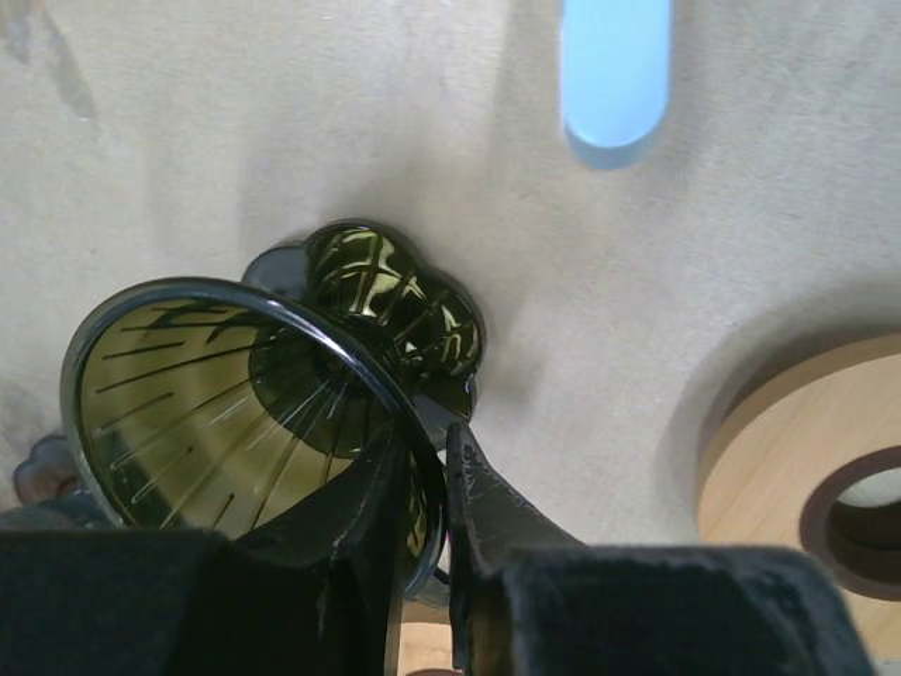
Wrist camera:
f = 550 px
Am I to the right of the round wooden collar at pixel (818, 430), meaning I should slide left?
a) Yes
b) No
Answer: b
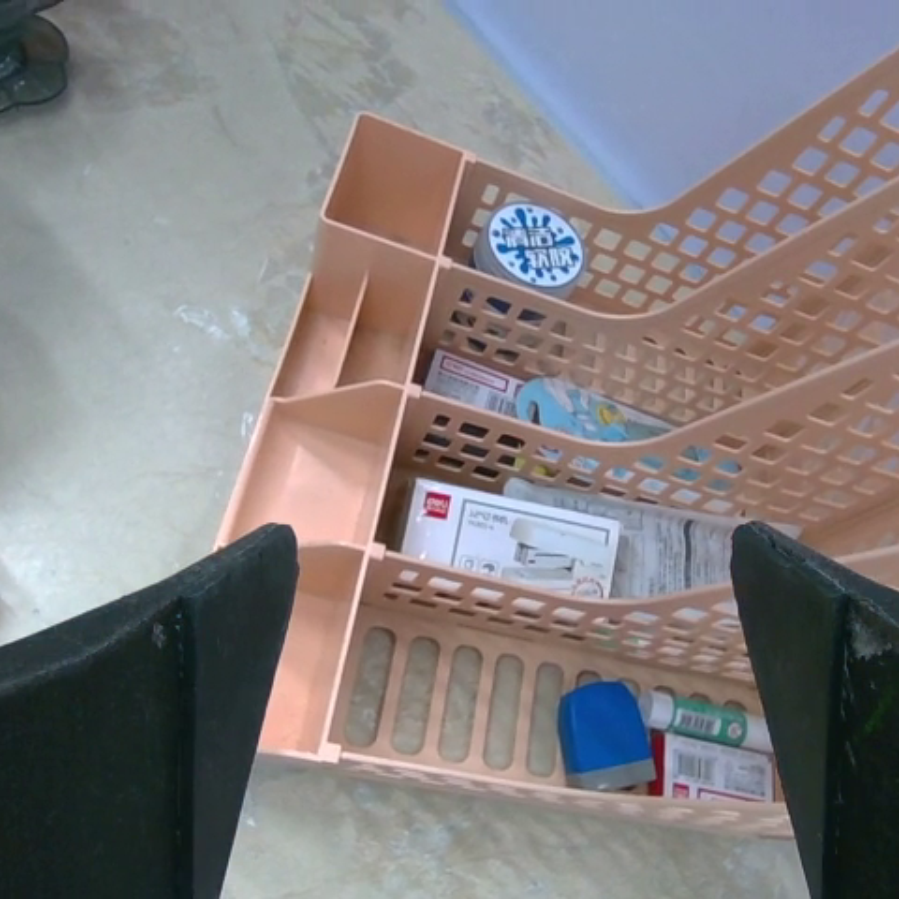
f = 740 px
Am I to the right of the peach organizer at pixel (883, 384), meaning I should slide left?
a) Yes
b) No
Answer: b
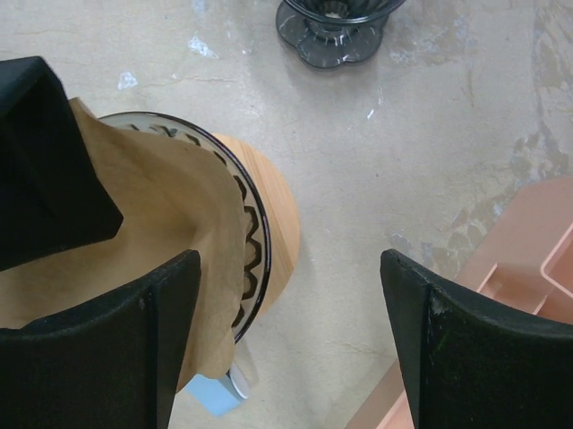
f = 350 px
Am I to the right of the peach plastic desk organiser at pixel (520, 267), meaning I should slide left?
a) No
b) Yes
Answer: a
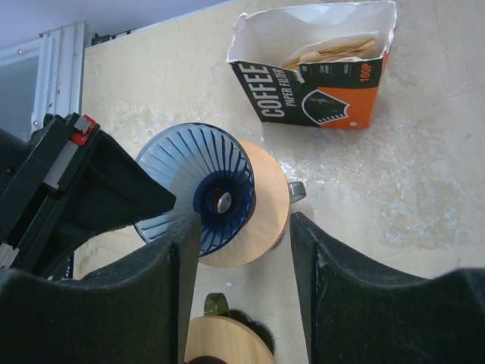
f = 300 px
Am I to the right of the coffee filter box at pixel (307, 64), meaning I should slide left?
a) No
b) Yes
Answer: a
